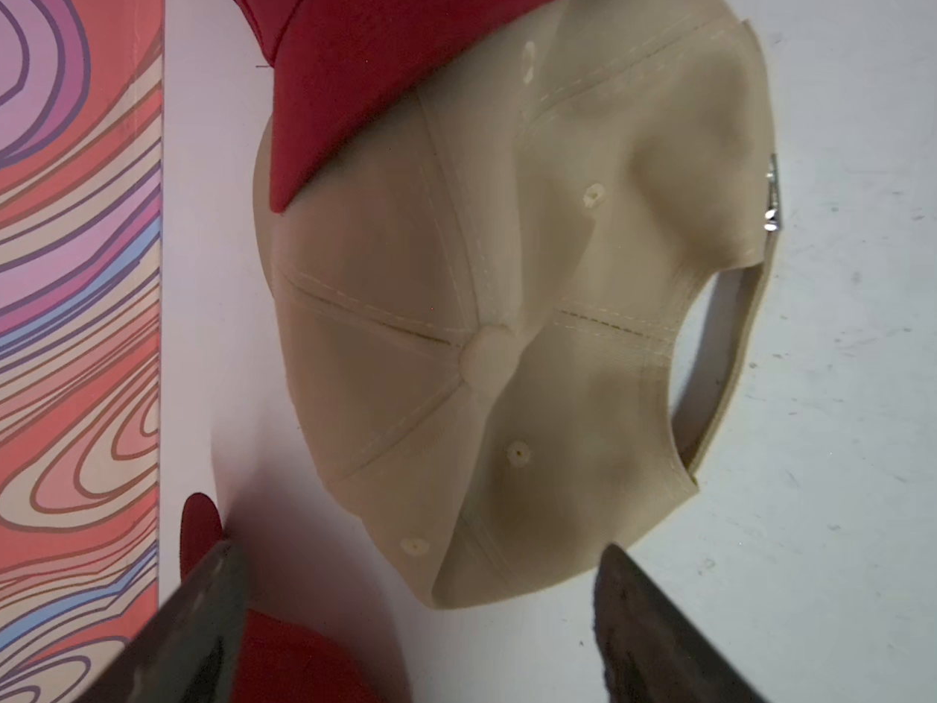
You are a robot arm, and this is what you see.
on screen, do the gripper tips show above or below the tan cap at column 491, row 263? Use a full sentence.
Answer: The gripper tips appear below the tan cap at column 491, row 263 in the picture.
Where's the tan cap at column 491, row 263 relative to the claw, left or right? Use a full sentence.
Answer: With the gripper as reference, the tan cap at column 491, row 263 sits to the right.
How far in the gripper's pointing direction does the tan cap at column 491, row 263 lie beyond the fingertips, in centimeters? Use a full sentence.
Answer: In the pointing direction, the distance still to close between the jaws and the tan cap at column 491, row 263 is 4.9 cm.
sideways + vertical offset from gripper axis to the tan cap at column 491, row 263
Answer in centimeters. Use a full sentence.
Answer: In gripper coordinates, pointing the fingers straight at the tan cap at column 491, row 263 calls for a shift of 1.9 cm right and 3.8 cm up.
